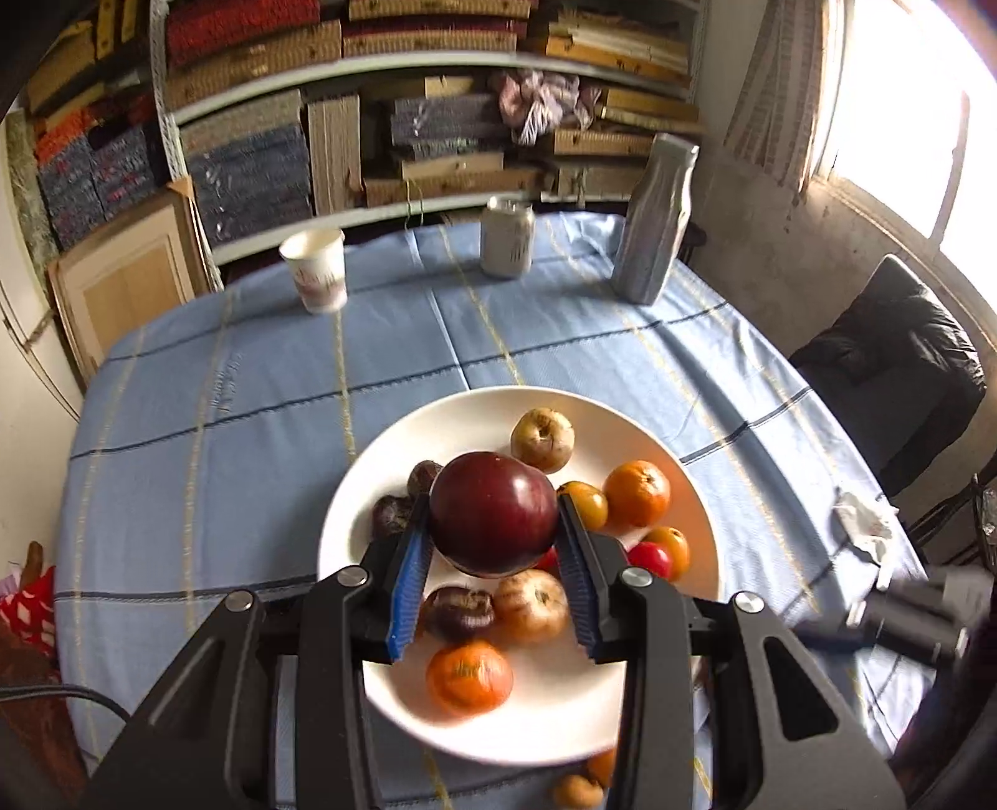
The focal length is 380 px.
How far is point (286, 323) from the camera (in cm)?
39.1
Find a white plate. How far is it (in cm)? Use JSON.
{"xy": [349, 536], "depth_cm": 21.8}
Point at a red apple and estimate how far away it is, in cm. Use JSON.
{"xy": [492, 511], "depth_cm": 9.7}
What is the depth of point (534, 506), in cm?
10.1
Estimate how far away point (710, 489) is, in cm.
28.2
